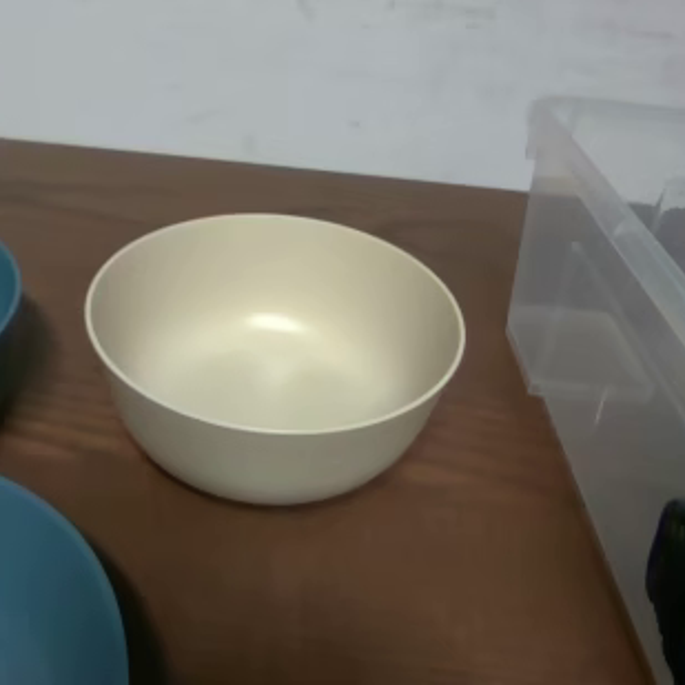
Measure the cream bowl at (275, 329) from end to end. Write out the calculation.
True size ≈ 15.5 cm
Edges: (103, 360), (459, 360)
Size in the image = 459 - 103 = 356 px
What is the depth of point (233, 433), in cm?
25.6
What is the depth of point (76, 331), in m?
0.40
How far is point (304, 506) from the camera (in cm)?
30.9
